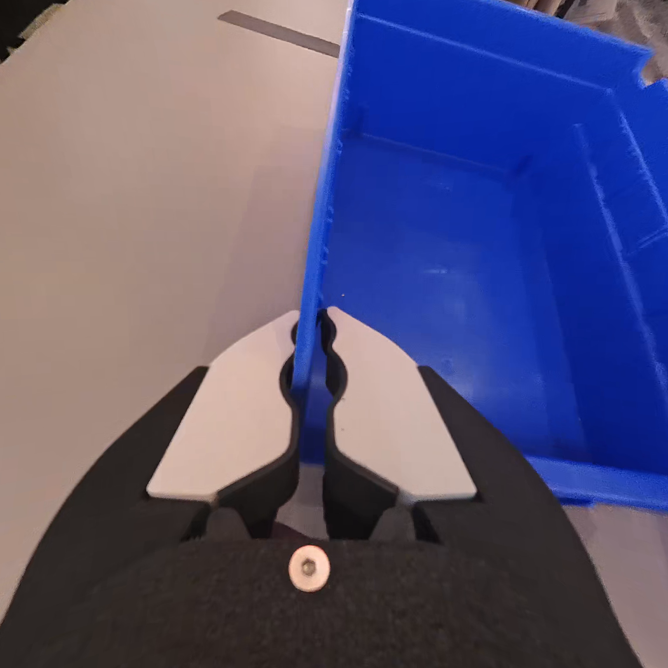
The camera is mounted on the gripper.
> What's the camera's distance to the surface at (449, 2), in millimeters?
224 mm
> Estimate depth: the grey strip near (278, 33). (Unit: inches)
13.3 in
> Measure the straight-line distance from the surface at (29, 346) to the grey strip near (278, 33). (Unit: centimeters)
37.1 cm
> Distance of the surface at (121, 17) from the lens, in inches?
11.6 in
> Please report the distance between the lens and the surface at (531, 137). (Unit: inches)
11.5 in
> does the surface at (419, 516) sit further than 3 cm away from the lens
yes
